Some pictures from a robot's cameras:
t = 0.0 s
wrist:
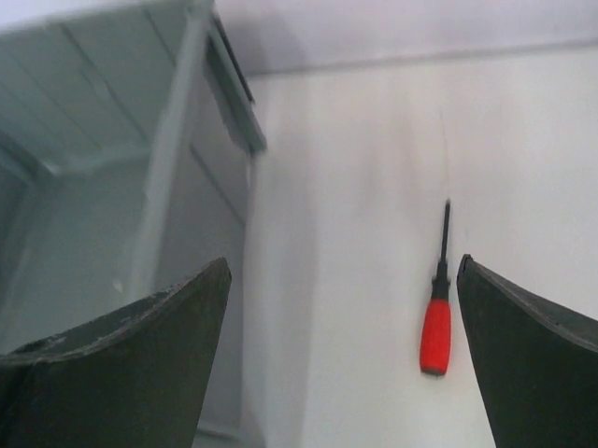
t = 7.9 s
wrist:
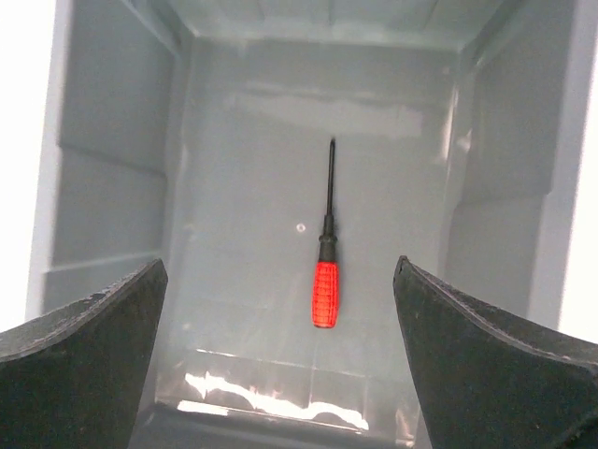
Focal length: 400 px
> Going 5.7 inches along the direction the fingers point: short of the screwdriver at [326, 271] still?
No.
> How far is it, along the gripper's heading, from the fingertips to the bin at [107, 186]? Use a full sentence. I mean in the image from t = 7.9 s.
In the gripper's forward direction, the gap from the tips to the bin at [107, 186] measures 4.6 inches.
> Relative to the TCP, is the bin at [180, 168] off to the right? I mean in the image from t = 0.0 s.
No.
